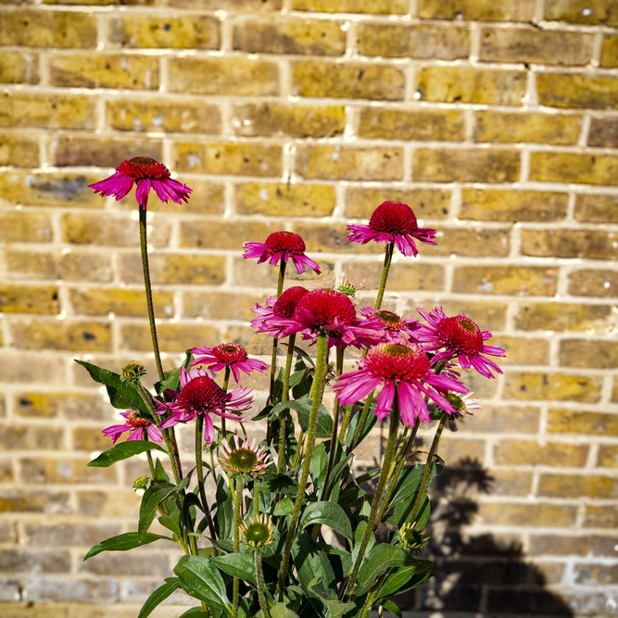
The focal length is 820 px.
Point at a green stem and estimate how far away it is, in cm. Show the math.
Location: (309, 452)
Opposite edges: (277, 593), (325, 332)
Apparent size = √((325 - 277)² + (593 - 332)²) = 265 px
Actual size ≈ 25.1 cm
Depth = focal length × actual size / apparent size = 820 × 25.1 / 265 = 77.7 cm
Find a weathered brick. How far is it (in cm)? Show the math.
Location: (163, 116)
Opposite edges: (106, 113), (220, 120)
Apparent size = √((220 - 106)² + (120 - 113)²) = 114 px
Actual size ≈ 19.1 cm
Depth = focal length × actual size / apparent size = 820 × 19.1 / 114 = 137.4 cm
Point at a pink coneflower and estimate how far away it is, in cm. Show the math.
Location: (397, 382)
Opposite edges: (341, 375), (467, 391)
Apparent size = √((467 - 341)² + (391 - 375)²) = 127 px
Actual size ≈ 11.8 cm
Depth = focal length × actual size / apparent size = 820 × 11.8 / 127 = 76.2 cm
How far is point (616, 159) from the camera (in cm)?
138.6
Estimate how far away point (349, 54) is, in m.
1.34
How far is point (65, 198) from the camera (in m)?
1.39
